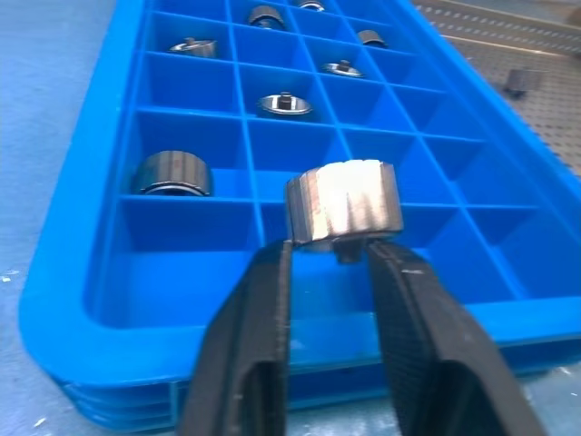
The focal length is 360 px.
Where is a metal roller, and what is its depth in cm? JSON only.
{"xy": [345, 202], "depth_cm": 9.6}
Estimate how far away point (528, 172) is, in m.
0.185
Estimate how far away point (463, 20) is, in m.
0.480
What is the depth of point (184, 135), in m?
0.167
